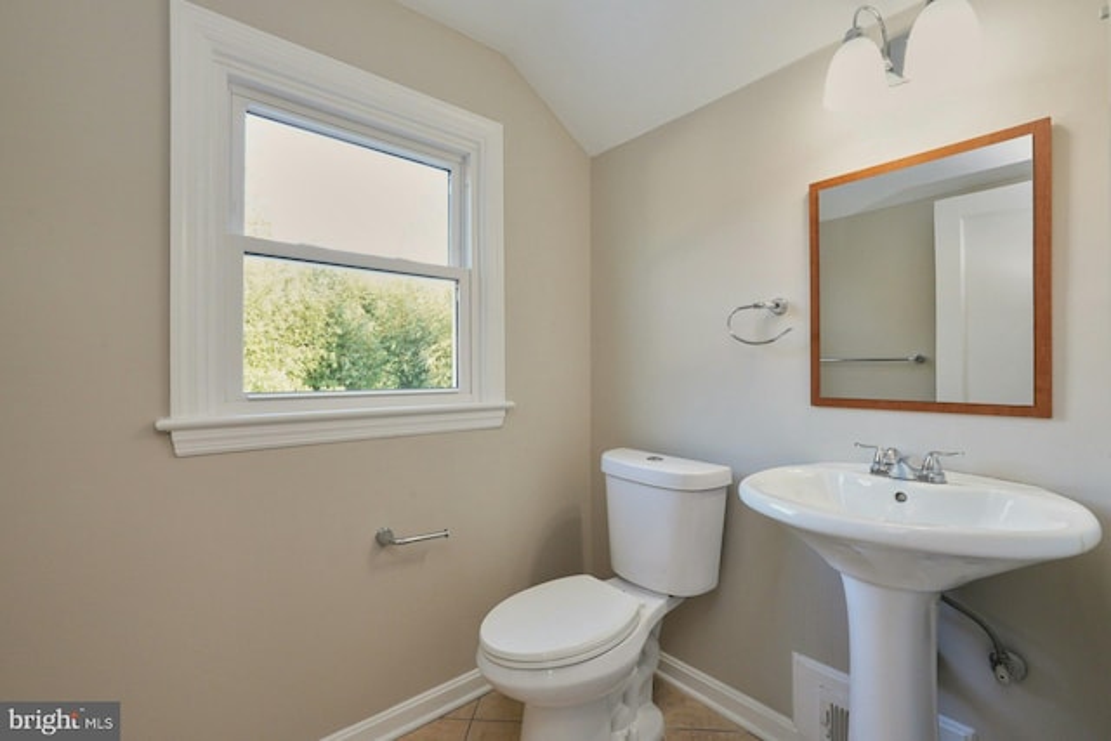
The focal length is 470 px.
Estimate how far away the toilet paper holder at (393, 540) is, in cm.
141.9
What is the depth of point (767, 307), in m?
1.432
